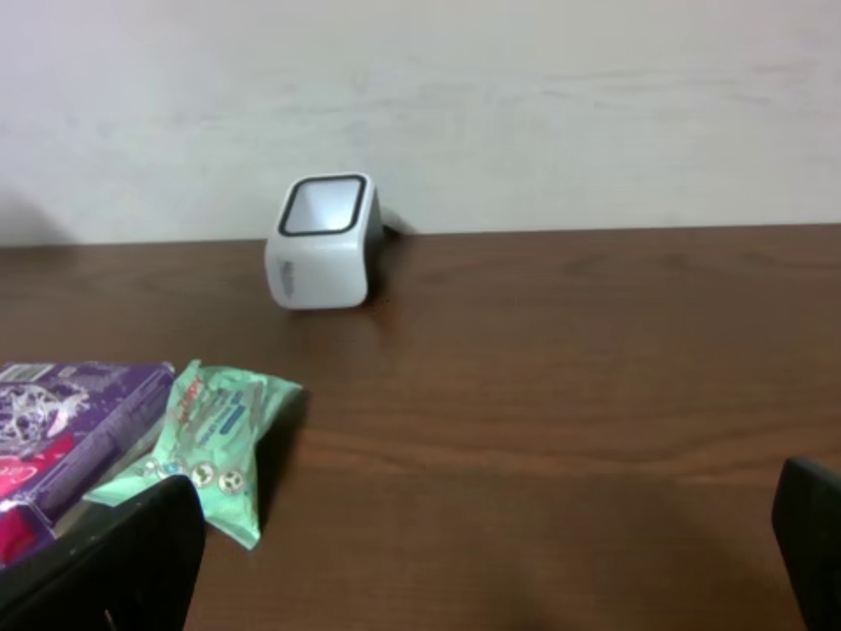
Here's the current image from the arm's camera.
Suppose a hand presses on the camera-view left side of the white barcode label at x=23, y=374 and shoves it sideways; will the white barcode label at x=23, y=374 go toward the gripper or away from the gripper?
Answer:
toward the gripper
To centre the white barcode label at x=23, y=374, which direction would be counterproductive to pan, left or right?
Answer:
right
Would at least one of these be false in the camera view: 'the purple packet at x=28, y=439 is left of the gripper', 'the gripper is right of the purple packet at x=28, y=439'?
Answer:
no
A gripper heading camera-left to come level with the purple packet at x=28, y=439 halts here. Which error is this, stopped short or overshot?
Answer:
stopped short
